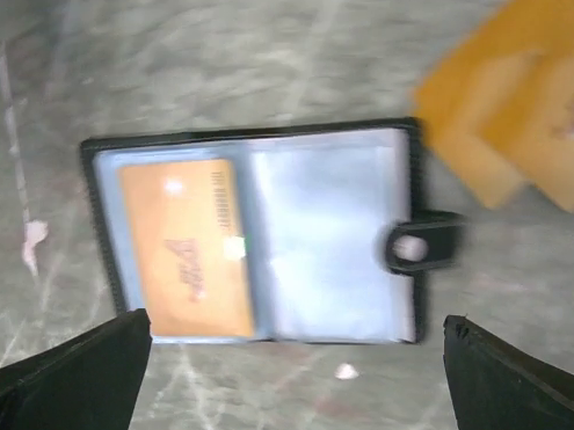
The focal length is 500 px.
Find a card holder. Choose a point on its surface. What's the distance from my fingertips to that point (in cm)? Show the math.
Where the fingertips would meet: at (292, 323), depth ≈ 14.9 cm
Card holder: at (273, 239), depth ≈ 22.7 cm
Ahead = object depth - fingertip depth = 22.7 - 14.9 = 7.8 cm
Right of the fingertips ≈ -1.2 cm
Down from the fingertips ≈ -2.8 cm
Distance = sqrt(ahead^2 + right^2 + down^2) = sqrt(7.8^2 + (-1.2)^2 + (-2.8)^2) = 8.4 cm
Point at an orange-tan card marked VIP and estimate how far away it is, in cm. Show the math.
Location: (181, 201)
Edge pixels: (173, 162), (202, 336)
Apparent size = sqrt((202 - 173)^2 + (336 - 162)^2) = 176 px
Actual size ≈ 8.6 cm
Depth = focal length * actual size / apparent size = 500 * 8.6 / 176 = 24.4 cm
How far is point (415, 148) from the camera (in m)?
0.210
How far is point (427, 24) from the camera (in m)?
0.194
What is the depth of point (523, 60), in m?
0.190
